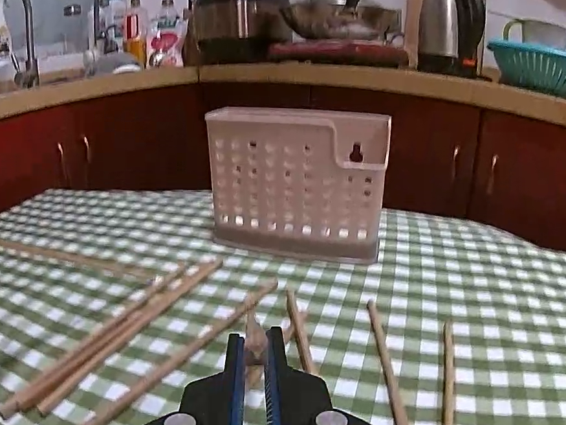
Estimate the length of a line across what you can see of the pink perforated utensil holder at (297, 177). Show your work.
Real size ≈ 17.8 cm
Opposite edges: (211, 175), (383, 189)
Size in the image = √((383 − 211)² + (189 − 175)²) = 173 px
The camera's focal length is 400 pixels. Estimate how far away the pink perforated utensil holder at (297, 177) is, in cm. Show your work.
Depth = focal length × real size / size in the image = 400 × 17.8 / 173 = 41.2 cm
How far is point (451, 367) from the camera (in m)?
0.254
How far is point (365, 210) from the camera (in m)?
0.376
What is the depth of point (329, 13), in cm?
84.6
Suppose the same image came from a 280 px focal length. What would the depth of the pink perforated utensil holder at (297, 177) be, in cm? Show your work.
Depth = focal length × real size / size in the image = 280 × 17.8 / 173 = 28.8 cm
